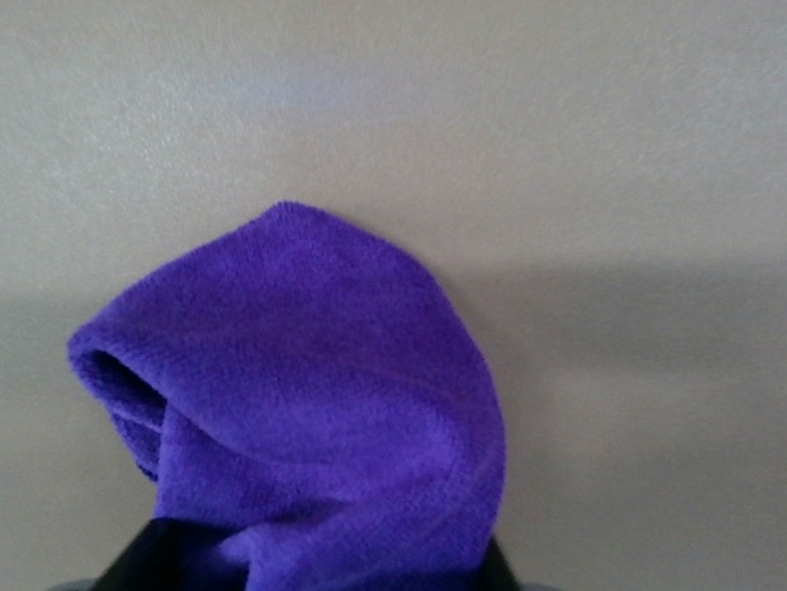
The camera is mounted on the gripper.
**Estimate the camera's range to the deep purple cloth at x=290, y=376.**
Roughly 0.115 m from the viewpoint.

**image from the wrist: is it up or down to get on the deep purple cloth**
Shift up.

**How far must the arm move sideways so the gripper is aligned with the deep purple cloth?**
0.004 m to the left, more or less.

